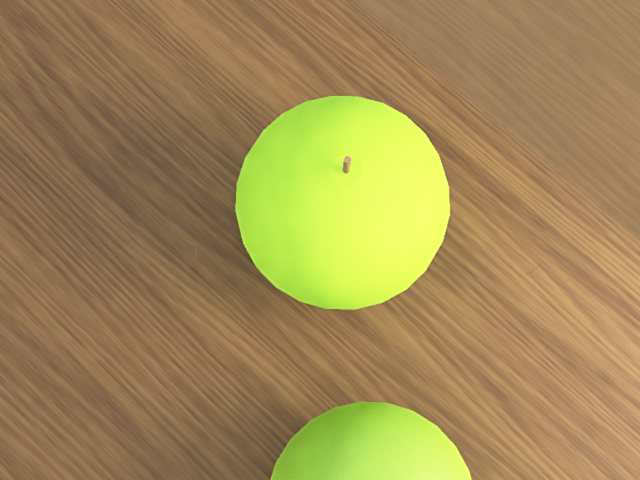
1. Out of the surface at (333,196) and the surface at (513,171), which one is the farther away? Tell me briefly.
The surface at (513,171), it's more distant.
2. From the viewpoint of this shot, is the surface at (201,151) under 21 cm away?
No.
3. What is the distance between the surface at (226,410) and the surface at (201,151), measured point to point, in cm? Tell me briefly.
I get 10.8 cm.
